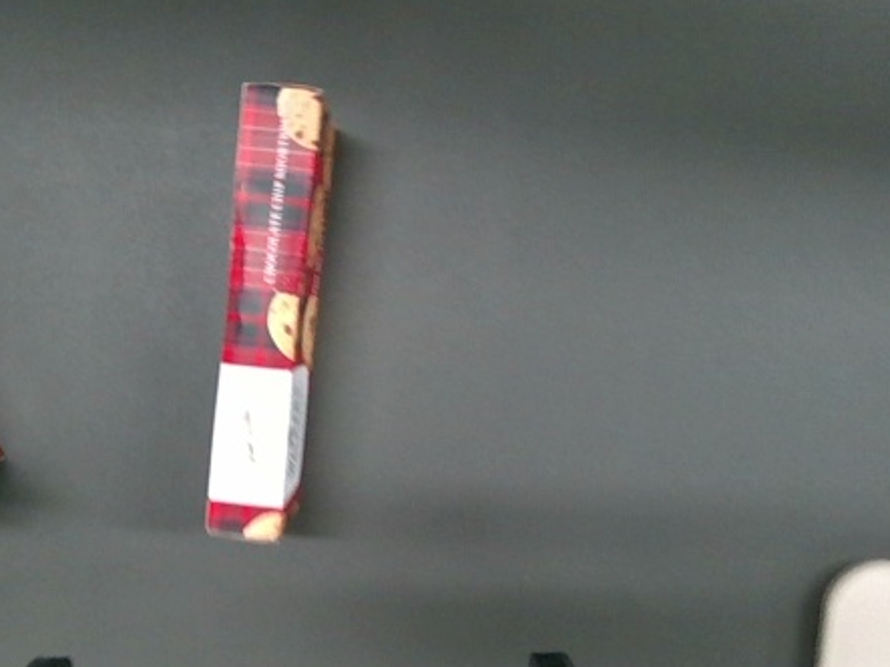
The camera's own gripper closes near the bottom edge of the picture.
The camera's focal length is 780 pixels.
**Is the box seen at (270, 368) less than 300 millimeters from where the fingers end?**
Yes

